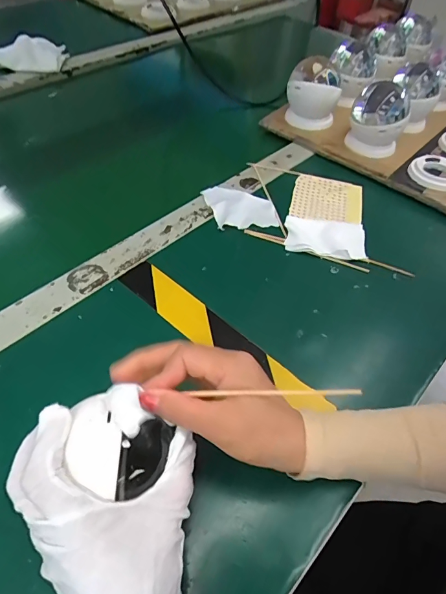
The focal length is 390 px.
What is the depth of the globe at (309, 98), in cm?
55.6
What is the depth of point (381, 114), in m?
0.48
